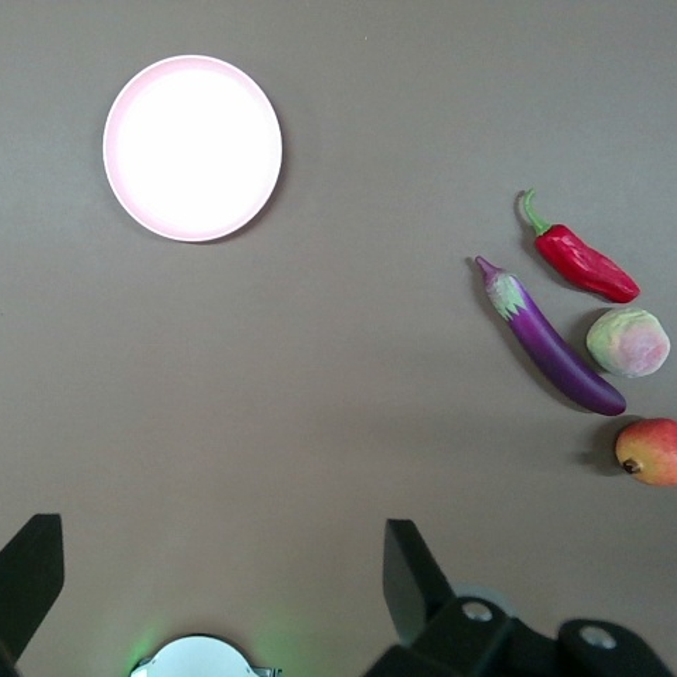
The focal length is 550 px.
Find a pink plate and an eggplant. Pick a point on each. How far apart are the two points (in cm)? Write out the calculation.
Pink plate: at (192, 150), depth ≈ 61.9 cm
Eggplant: at (549, 339), depth ≈ 61.1 cm
Difference in the image plane ≈ 45.6 cm
Depth difference = 61.9 - 61.1 = 0.8 cm
Straight-line distance = √(difference in the image plane² + depth difference²) = √(45.6² + 0.8²) = 45.6 cm
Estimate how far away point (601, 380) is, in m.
0.63
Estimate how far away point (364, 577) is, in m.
0.70
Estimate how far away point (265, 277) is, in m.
0.65
